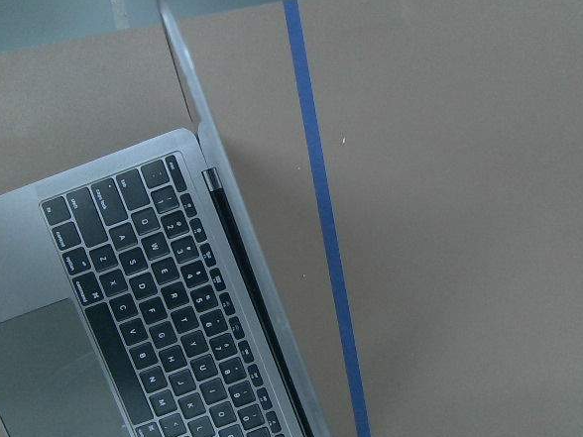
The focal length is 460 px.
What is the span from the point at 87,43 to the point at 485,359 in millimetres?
380

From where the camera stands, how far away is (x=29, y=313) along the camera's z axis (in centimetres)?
33.5

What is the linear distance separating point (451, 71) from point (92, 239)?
11.24 inches

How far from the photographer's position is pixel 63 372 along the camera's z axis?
33.8 centimetres

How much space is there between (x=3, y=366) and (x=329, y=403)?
0.247 m

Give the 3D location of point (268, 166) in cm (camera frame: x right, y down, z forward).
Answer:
(-1.7, -3.8, 34.2)

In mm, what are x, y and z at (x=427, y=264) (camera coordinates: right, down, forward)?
(102, 34, 345)

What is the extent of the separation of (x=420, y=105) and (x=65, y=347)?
0.314 metres

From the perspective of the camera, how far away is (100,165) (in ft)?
1.094

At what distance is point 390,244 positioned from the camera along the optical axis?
1.131 feet

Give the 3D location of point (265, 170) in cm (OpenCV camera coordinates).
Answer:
(-2.0, -3.5, 34.2)

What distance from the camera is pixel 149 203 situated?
1.087 ft

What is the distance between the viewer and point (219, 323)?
0.339 metres

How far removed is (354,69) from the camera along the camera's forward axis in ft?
1.099

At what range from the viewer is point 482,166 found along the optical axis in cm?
33.8

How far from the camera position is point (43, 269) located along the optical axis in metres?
0.332

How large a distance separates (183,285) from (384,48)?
8.88 inches

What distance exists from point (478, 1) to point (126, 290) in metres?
0.327
